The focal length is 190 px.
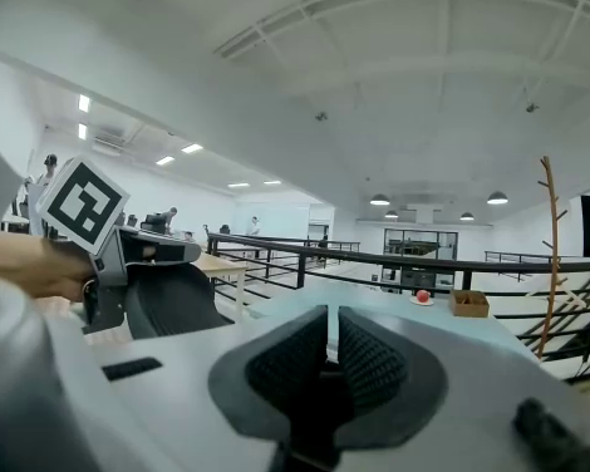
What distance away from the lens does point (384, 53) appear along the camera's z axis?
1765 millimetres

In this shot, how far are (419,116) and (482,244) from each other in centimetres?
635.2

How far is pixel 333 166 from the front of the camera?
17.633 ft

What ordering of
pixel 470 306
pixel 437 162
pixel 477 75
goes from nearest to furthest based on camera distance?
1. pixel 470 306
2. pixel 477 75
3. pixel 437 162

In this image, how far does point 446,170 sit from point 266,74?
18.567ft

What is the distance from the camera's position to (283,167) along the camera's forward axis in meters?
3.821

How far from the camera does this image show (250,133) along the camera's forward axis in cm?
297.9

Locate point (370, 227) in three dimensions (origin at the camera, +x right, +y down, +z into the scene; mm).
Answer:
(3269, -316, 7768)

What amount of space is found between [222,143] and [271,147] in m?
1.057

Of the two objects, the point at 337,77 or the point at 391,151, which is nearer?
the point at 337,77

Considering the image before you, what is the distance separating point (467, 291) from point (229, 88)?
365.4 cm

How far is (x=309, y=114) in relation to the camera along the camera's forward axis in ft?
12.330

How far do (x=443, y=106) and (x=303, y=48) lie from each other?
278.2 cm

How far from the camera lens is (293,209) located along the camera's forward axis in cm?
659.4

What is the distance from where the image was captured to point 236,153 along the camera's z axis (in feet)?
9.523

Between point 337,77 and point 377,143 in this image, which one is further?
point 377,143

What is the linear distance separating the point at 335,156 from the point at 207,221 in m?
5.192

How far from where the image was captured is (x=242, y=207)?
7214mm

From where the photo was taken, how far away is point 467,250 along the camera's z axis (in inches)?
232.58

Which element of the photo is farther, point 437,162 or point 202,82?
point 437,162

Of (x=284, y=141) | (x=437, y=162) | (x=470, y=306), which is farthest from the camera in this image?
(x=437, y=162)

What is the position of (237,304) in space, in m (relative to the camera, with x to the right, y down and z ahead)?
(-0.626, 0.739, 2.043)

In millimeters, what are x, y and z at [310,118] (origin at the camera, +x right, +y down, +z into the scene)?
(287, -2728, 3933)
